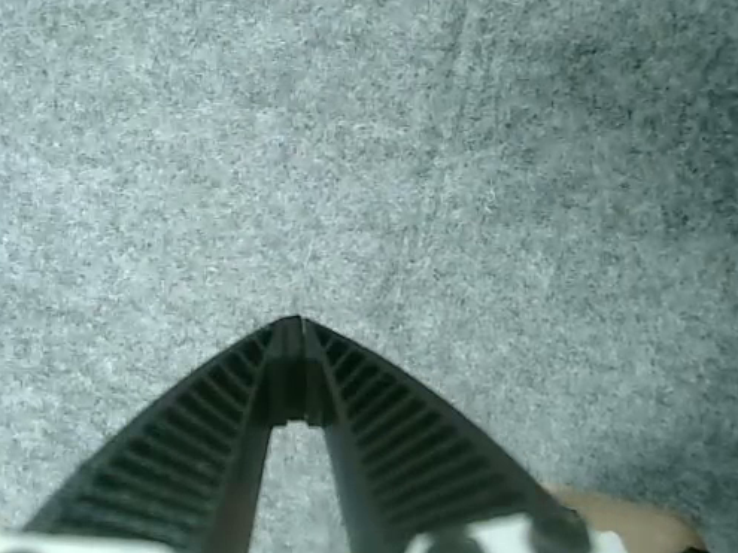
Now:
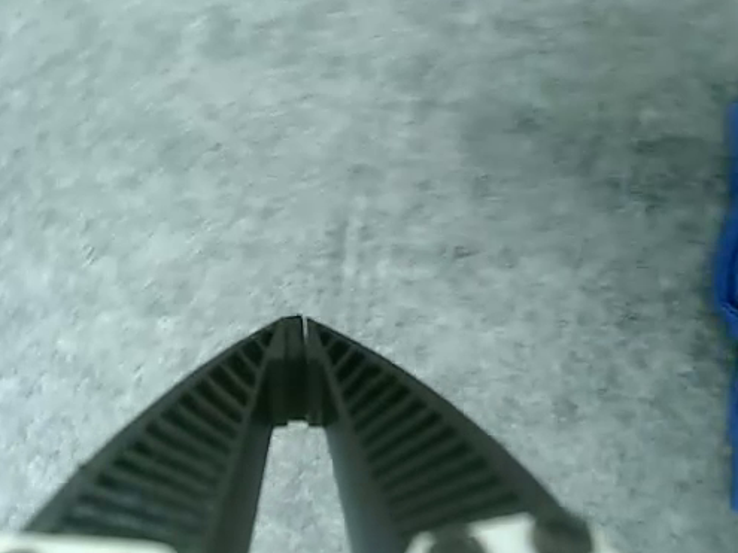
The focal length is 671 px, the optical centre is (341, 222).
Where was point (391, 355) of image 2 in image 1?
[498, 157]
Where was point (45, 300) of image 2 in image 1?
[143, 84]
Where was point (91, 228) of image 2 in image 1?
[194, 10]
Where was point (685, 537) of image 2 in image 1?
out of view
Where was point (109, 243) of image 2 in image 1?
[212, 27]
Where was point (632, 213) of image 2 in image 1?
out of view
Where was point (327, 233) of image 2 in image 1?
[442, 24]
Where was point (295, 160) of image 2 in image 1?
out of view
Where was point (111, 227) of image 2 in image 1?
[214, 9]
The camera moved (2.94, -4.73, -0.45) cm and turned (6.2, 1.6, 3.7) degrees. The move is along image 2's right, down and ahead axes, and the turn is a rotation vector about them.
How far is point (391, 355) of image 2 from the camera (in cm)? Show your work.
In image 1: (498, 157)
Lens distortion: small
Without the rotation = (498, 157) rotated by (-6.2, -1.6, -3.7) degrees = (475, 221)
Shift in y = 221 - 355 = -134 px
Pixels from centre = 221 - 222 = -1 px
Depth = (focal length * move down - pixels from centre * move ahead) / shift = (671 * (-4.73) - (-1) * (-0.45)) / (-134) = (-3173.83 - 0.45) / (-134) = -3174.28 / (-134) = 23.7 cm
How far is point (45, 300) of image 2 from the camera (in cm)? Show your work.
In image 1: (143, 84)
Lens distortion: small
Without the rotation = (143, 84) rotated by (-6.2, -1.6, -3.7) degrees = (119, 171)
Shift in y = 171 - 300 = -129 px
Pixels from centre = 171 - 222 = -51 px
Depth = (focal length * move down - pixels from centre * move ahead) / shift = (671 * (-4.73) - (-51) * (-0.45)) / (-129) = (-3173.83 - 22.95) / (-129) = -3196.78 / (-129) = 24.8 cm
